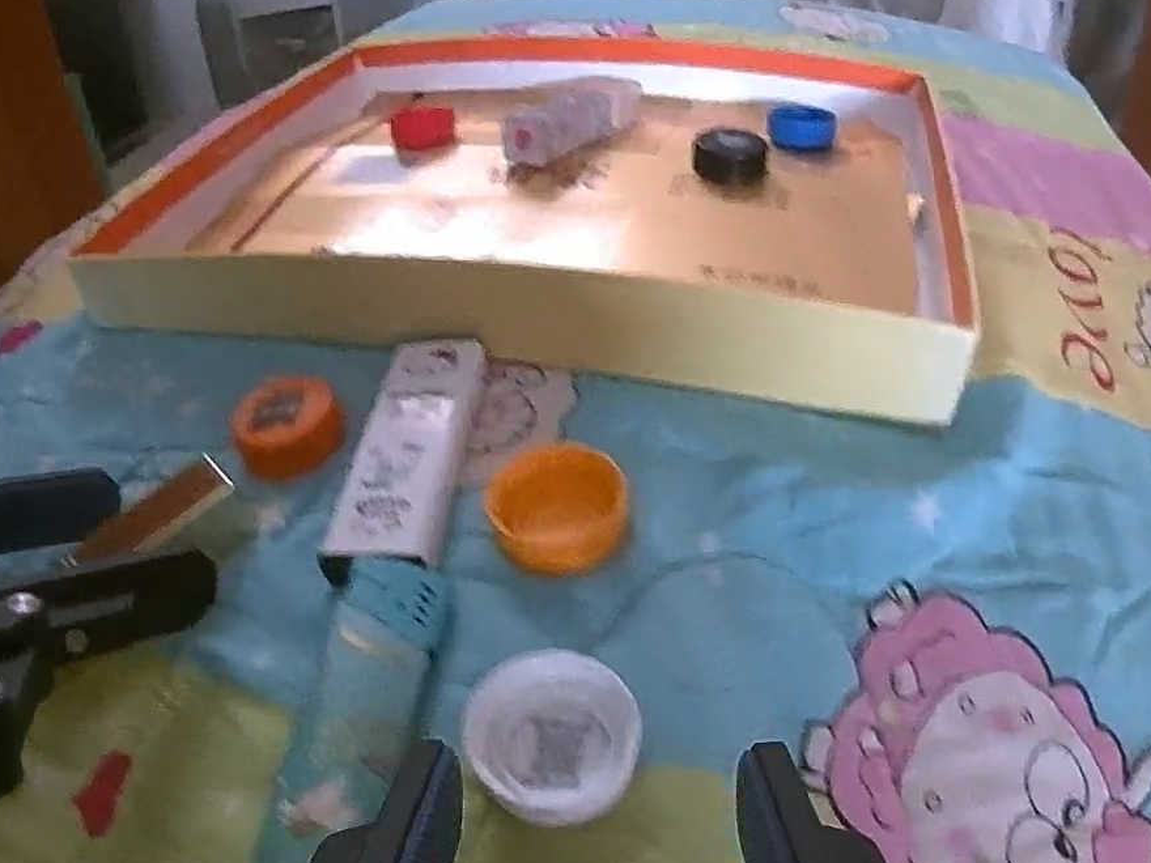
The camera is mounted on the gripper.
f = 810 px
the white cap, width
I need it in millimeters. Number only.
33
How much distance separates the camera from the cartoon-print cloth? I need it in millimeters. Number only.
136
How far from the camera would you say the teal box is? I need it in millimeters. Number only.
144
